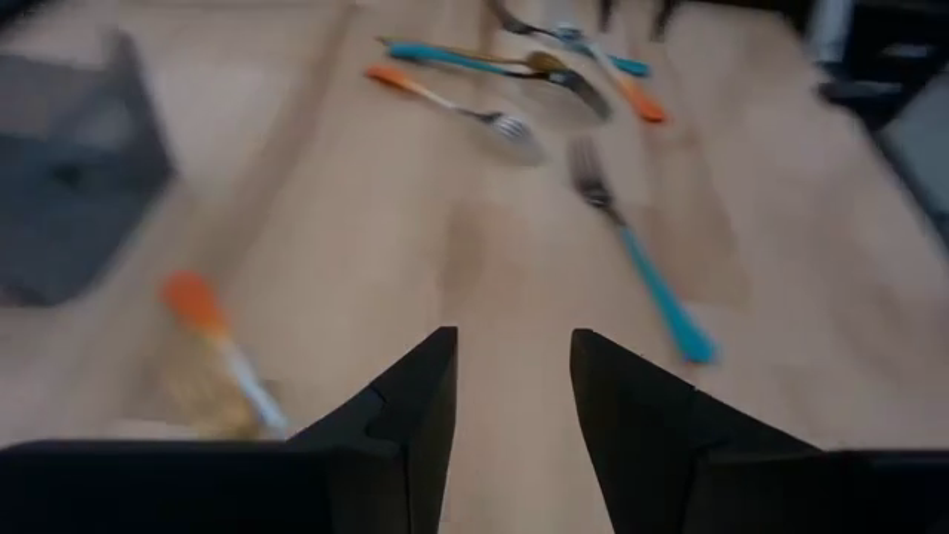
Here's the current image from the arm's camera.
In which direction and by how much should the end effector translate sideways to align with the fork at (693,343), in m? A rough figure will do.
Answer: 0.11 m right
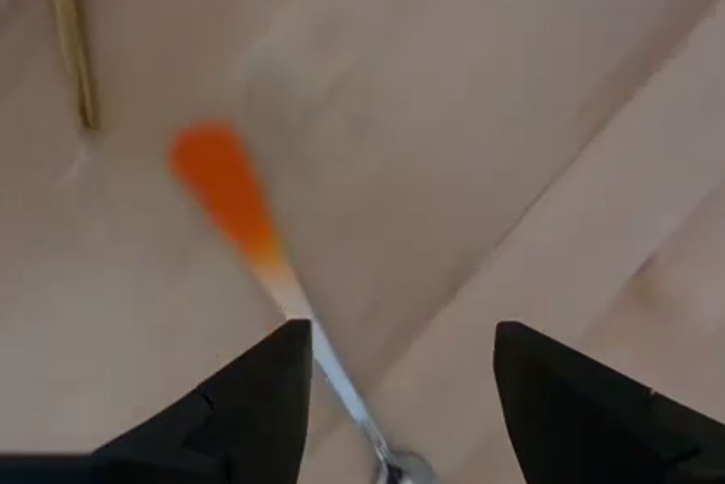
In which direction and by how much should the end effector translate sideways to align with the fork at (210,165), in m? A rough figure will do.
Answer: 0.05 m left
